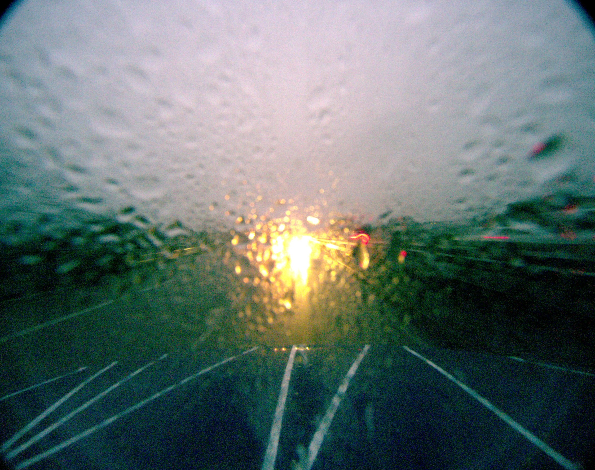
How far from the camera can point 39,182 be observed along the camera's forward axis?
1478cm

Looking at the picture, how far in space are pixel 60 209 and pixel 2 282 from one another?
56.1 feet

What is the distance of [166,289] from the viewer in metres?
7.18

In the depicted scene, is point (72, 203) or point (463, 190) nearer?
point (463, 190)

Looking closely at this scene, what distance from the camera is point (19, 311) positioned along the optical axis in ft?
17.6

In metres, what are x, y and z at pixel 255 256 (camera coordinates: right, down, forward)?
(-3.49, 1.77, 17.75)

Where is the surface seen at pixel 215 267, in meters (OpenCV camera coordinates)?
(-4.68, 1.83, 12.20)

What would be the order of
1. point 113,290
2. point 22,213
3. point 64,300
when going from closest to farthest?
point 64,300 → point 113,290 → point 22,213

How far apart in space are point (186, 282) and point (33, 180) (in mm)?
12869

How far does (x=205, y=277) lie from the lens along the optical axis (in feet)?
30.3

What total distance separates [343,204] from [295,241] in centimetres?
2923

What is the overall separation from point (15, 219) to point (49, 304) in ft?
53.2

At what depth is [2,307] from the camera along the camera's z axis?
18.8 ft

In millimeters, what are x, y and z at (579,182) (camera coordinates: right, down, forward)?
(36114, -6667, 28074)

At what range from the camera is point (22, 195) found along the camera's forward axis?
52.1ft

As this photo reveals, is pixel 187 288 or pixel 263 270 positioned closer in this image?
pixel 187 288

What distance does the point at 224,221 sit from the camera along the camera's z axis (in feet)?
208

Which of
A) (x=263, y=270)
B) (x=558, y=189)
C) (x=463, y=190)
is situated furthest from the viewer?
(x=558, y=189)

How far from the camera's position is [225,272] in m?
10.2

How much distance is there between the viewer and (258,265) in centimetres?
1270

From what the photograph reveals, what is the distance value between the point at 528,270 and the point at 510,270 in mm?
278

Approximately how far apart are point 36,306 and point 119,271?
5.08 m
